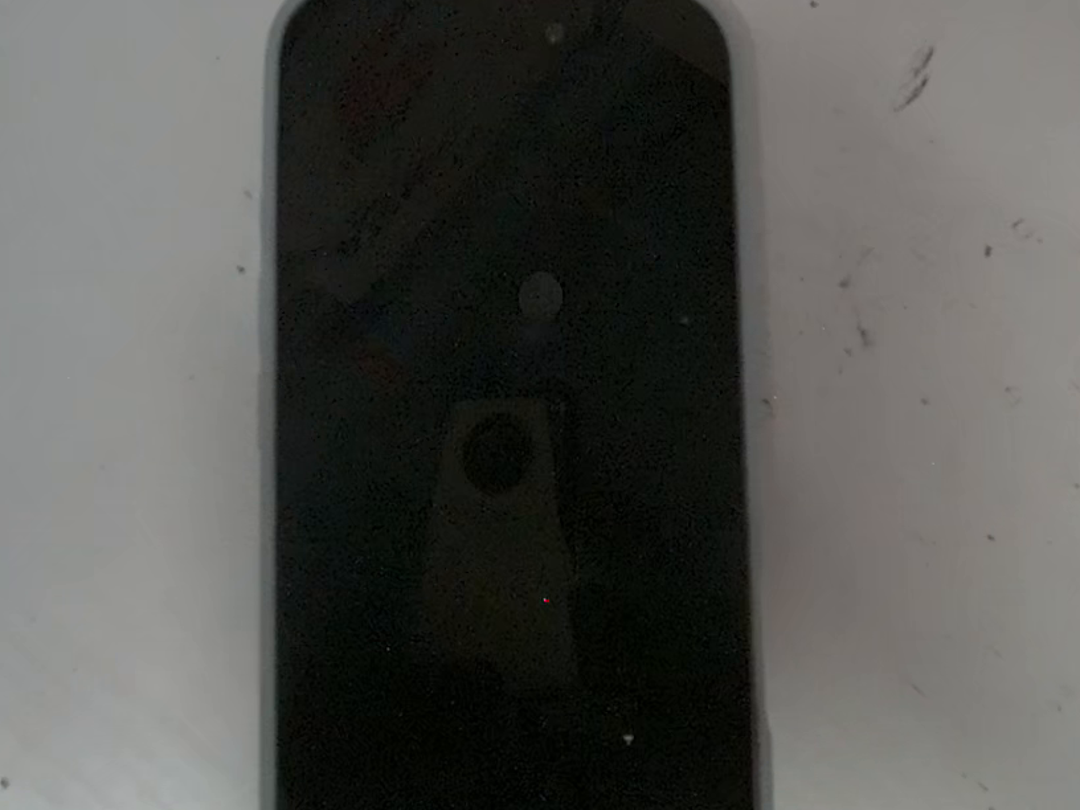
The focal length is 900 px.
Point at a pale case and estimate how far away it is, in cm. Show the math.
Position in the image: (515, 516)
Edge pixels: (269, 513), (747, 510)
Apparent size = sqrt((747 - 269)**2 + (513 - 510)**2) = 478 px
Actual size ~ 7.3 cm
Distance from the camera = focal length * actual size / apparent size = 900 * 7.3 / 478 = 13.7 cm
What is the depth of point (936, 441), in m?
0.152
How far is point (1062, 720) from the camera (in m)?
0.149
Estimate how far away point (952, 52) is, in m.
0.159
